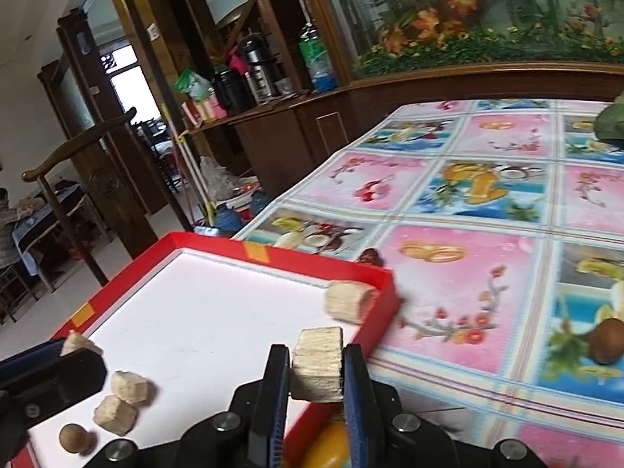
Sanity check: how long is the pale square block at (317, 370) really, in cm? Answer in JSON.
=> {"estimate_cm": 2.6}
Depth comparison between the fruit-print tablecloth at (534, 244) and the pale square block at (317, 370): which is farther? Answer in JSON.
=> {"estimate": "fruit-print tablecloth"}
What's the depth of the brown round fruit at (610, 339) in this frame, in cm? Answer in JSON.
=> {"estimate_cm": 12.5}
